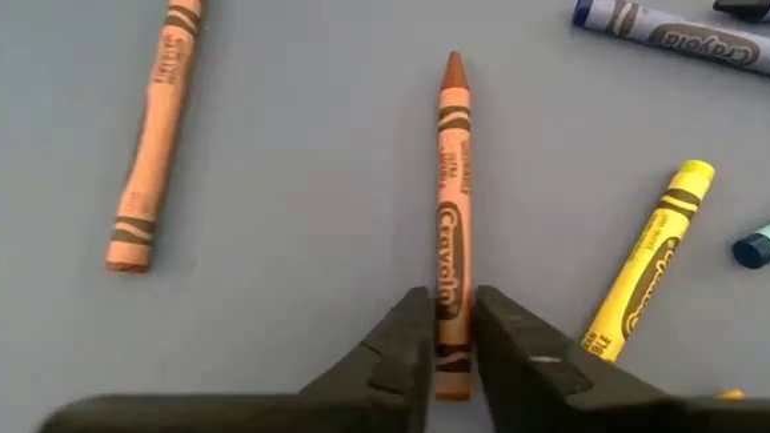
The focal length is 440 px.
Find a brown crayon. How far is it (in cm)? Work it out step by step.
Position in the image: (452, 212)
Opposite edges: (453, 52), (453, 400)
Span in the image = 400 − 52 = 348 px
Real span ≈ 9.0 cm
Depth = focal length × real span ÷ span in the image = 440 × 9.0 ÷ 348 = 11.4 cm
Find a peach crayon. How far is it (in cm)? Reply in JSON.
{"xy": [152, 133], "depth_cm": 11.1}
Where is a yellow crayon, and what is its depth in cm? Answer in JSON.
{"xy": [650, 260], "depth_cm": 10.6}
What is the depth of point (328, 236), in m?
0.11
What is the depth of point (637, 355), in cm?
10.7
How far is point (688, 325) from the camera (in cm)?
10.8
